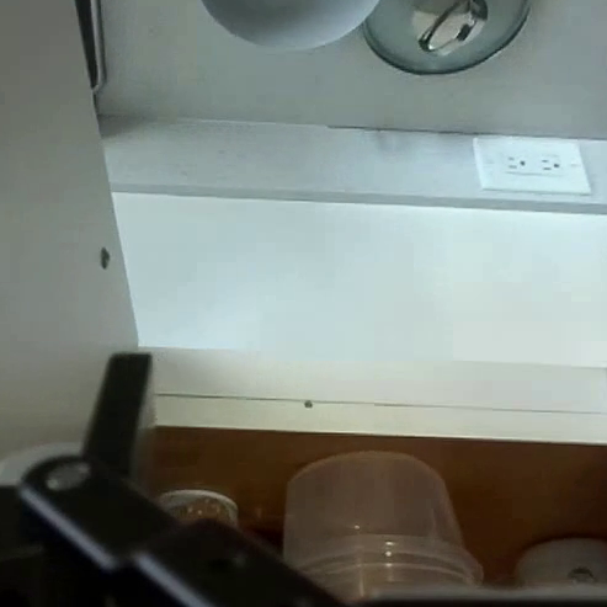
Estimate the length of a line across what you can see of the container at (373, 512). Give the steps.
True size ≈ 9.5 cm
Edges: (284, 533), (454, 515)
Size in the image = √((454 - 284)² + (533 - 515)²) = 171 px
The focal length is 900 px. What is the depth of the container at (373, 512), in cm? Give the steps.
Distance from the camera = focal length · true size / size in the image = 900 · 9.5 / 171 = 50.0 cm
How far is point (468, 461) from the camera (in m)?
0.517
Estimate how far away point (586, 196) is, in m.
1.018
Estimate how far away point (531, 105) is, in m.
1.022
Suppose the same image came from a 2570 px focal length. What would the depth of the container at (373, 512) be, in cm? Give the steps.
Distance from the camera = focal length · true size / size in the image = 2570 · 9.5 / 171 = 142.8 cm
